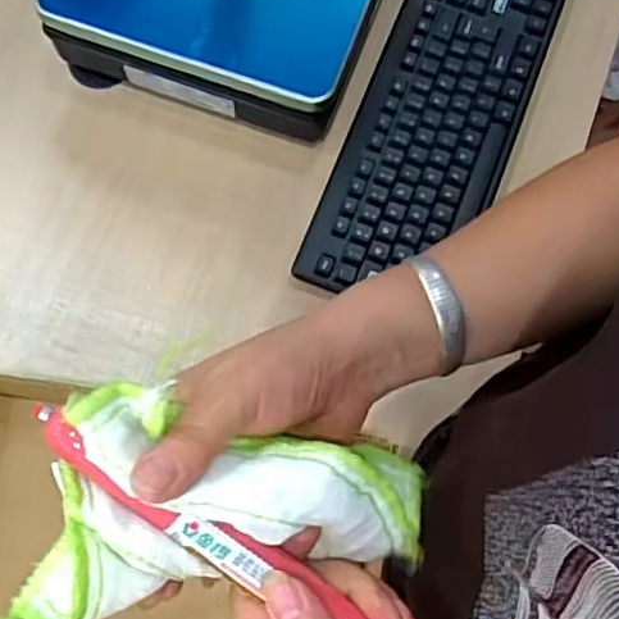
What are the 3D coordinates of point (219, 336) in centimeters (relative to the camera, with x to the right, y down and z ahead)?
(-7.7, 2.4, 62.5)

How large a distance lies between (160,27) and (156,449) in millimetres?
430

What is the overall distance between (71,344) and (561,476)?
450mm

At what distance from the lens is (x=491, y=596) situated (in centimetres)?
32.1

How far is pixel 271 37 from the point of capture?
611 mm

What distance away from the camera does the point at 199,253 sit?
0.634 metres

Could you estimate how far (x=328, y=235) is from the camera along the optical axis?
627 millimetres

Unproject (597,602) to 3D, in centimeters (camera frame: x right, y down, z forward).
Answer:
(9.6, 9.8, 24.7)

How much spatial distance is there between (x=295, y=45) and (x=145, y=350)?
0.279m

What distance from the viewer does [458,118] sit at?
67.0 cm

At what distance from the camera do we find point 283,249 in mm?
641

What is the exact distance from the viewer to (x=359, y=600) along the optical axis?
317 millimetres

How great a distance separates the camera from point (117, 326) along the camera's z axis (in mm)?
622

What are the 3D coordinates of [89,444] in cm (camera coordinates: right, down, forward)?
(-8.2, 5.0, 27.2)

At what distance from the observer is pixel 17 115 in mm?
670

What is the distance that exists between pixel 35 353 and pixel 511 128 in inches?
18.16

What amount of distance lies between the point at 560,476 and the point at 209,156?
47.5cm
